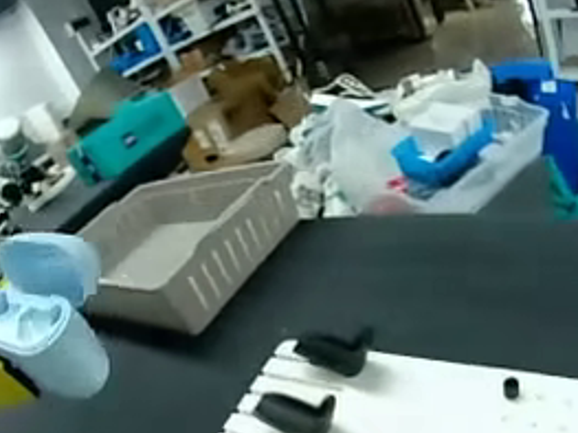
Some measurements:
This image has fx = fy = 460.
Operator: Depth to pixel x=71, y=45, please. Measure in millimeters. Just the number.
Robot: 4545
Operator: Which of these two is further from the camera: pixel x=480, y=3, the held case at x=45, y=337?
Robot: pixel x=480, y=3
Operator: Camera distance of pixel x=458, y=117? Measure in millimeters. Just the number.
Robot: 774
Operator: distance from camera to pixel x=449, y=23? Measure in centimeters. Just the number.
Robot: 508.3
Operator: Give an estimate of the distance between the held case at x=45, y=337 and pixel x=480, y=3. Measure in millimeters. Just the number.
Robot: 6181
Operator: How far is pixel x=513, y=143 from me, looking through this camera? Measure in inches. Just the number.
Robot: 27.2
